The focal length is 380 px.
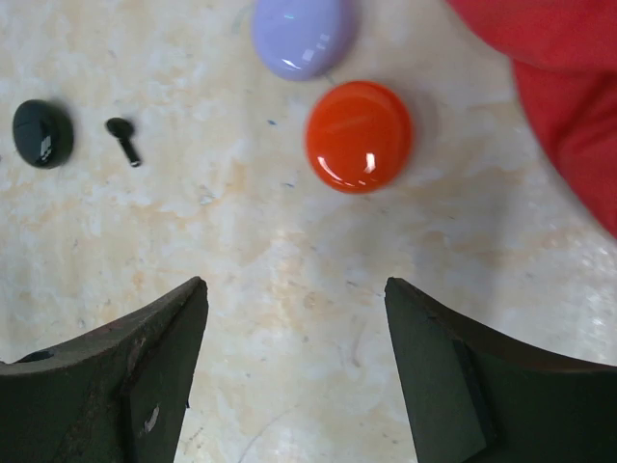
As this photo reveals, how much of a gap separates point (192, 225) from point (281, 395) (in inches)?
4.56

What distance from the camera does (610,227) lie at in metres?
0.124

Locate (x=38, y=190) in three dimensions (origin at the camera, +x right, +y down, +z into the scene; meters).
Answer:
(-0.220, -0.036, 0.304)

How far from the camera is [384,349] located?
0.618 feet

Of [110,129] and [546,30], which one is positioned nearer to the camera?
[546,30]

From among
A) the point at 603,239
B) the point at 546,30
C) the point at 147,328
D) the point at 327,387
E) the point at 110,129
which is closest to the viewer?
the point at 147,328

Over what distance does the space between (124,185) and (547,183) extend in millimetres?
246

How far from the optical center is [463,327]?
0.093m

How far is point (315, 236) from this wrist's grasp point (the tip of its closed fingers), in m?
0.052

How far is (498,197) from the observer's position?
156 mm

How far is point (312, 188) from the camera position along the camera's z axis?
0.194m

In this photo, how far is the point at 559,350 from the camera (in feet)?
0.505

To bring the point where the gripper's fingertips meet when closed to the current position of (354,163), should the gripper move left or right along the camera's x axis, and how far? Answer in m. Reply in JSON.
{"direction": "right", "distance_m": 0.023}

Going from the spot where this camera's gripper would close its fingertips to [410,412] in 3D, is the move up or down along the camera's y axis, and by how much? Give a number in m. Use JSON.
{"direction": "down", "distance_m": 0.035}

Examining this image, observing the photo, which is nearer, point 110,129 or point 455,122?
point 455,122

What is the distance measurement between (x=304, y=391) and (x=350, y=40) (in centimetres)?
18.4

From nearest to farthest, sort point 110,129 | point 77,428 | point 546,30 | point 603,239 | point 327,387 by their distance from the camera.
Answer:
point 77,428
point 546,30
point 603,239
point 327,387
point 110,129

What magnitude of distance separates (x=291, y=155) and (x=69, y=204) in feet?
0.650

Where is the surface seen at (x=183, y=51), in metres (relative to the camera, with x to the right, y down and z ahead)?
(-0.073, -0.107, 0.219)

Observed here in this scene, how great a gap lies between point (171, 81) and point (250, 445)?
0.231 m

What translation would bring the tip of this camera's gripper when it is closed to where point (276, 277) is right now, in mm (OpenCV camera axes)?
(-14, 4, 62)

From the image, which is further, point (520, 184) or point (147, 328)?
point (520, 184)

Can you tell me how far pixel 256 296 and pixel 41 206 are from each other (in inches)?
8.43

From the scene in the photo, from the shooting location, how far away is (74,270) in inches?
11.67

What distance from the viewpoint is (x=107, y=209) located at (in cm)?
26.8

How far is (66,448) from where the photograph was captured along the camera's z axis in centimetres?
6.2

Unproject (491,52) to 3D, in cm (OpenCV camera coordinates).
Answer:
(7.3, -7.3, 15.0)
